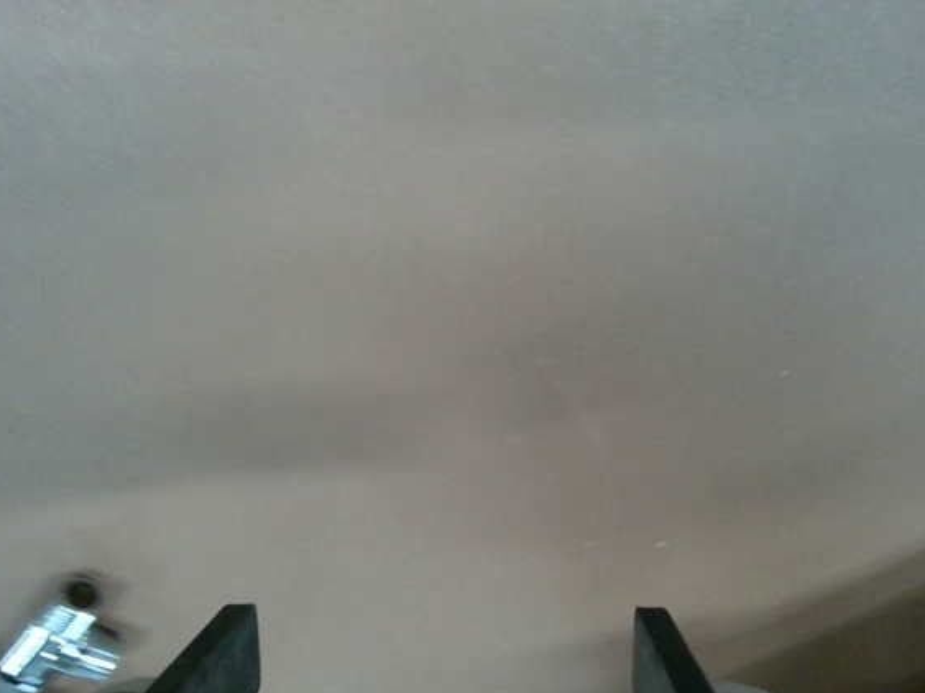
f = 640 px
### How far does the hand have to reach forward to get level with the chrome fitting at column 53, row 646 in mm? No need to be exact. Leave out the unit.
84

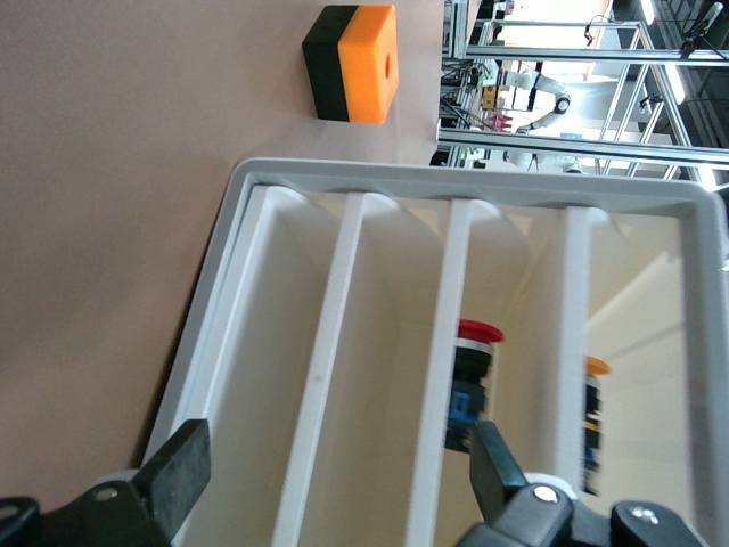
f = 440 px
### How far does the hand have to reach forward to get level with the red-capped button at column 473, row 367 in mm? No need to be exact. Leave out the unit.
98

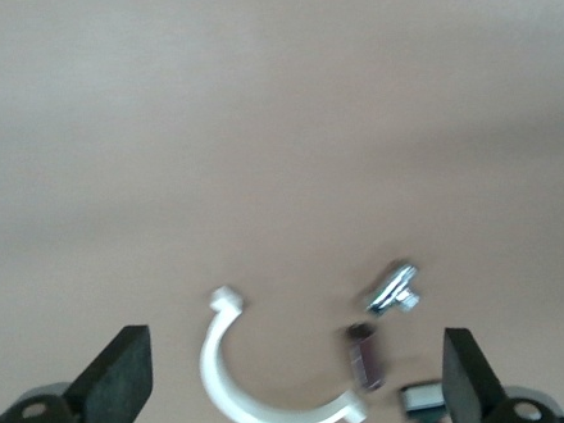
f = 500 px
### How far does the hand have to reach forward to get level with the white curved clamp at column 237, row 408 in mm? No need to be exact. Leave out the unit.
325

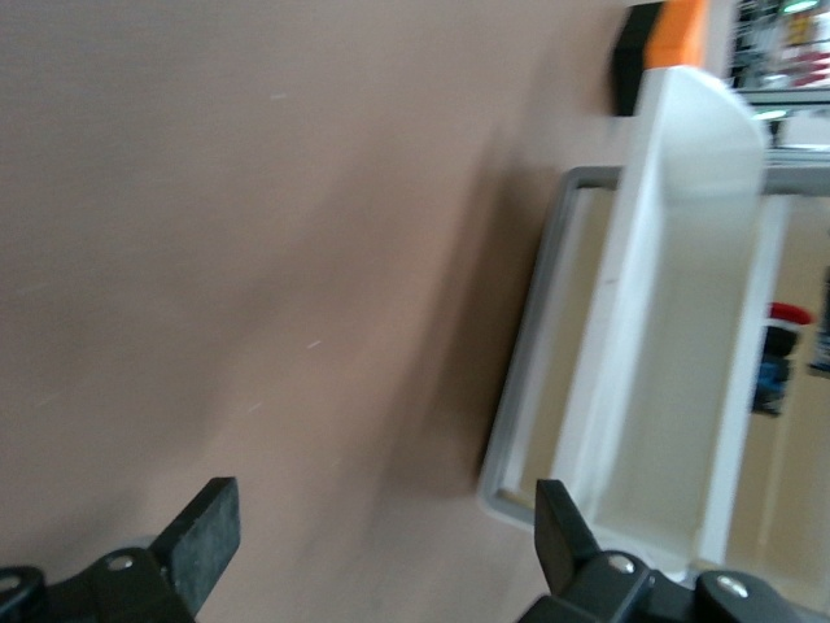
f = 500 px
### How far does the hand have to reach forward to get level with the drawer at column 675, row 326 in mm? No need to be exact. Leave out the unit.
207

